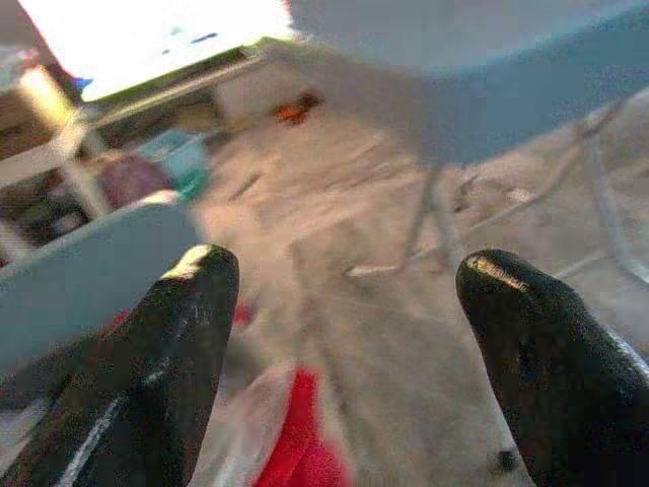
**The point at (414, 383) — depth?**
approximately 835 millimetres

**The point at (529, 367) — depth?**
approximately 72 millimetres

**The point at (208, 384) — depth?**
approximately 76 millimetres

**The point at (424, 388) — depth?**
approximately 826 millimetres

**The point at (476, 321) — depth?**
approximately 95 millimetres

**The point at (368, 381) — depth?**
approximately 854 millimetres

